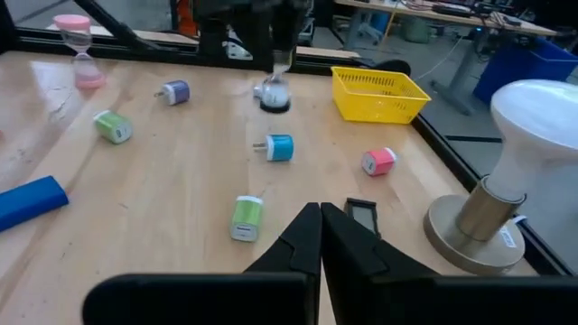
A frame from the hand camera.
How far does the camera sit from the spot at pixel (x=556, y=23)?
~336.9 cm

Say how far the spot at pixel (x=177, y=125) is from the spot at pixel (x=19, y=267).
~24.3 cm

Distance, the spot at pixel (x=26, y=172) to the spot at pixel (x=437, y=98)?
~305.3 cm

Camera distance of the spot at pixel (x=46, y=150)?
~34.7 cm

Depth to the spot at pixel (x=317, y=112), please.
~51.8 cm

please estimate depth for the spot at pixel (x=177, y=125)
~42.7 cm

